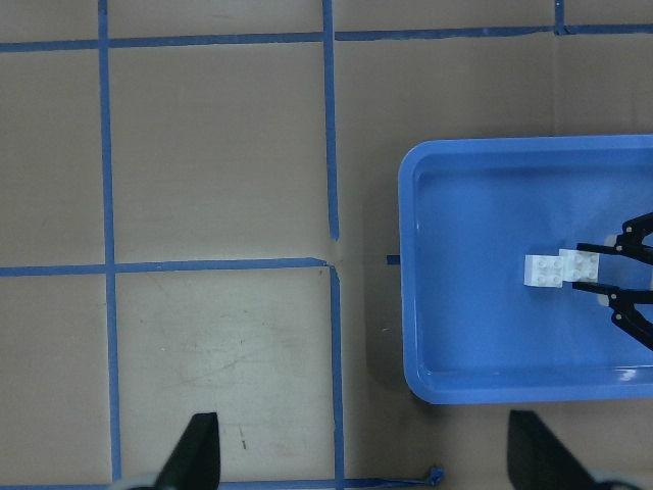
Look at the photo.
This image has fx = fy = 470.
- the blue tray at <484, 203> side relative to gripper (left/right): right
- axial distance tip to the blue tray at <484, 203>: 0.354 meters
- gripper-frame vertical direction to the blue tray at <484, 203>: up
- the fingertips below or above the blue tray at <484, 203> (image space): below
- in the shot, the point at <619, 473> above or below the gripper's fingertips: below
